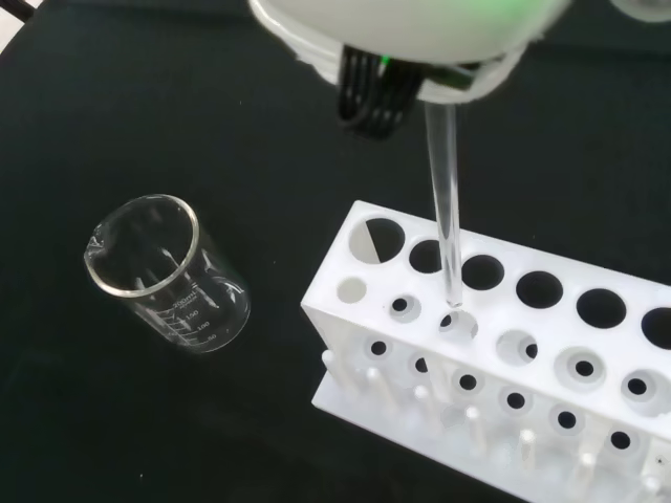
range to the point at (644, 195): 429 mm
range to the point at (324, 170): 499 mm
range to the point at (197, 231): 369 mm
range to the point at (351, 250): 353 mm
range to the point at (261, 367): 426 mm
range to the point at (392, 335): 321 mm
